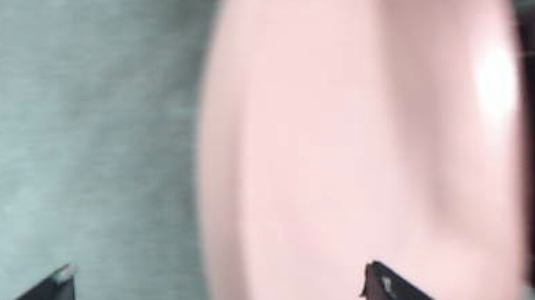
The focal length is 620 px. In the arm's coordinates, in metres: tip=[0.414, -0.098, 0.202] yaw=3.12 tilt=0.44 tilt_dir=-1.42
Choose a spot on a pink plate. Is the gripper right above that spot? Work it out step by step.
Pink plate: at (362, 150)
Where the gripper would land: (233, 270)
Offset right in the image ~ 0.044 m
Offset up in the image ~ 0.032 m
Image right, in the arm's axes = (cos(yaw), sin(yaw)) = (cos(3.12), sin(3.12)) = (-1.000, 0.022)
Image up, in the arm's axes = (-sin(yaw), cos(yaw)) = (-0.022, -1.000)
Move = offset right * image right + offset up * image up = 0.044 * (-1.000, 0.022) + 0.032 * (-0.022, -1.000) = (-0.045, -0.031) m
Goal = tip + move = (0.414, -0.098) + (-0.045, -0.031) = (0.369, -0.129) m
Distance to move = sqrt((-0.045)**2 + (-0.031)**2) = 0.055 m
Lined up (within 0.02 m)? 0.055 >= 0.02, so no
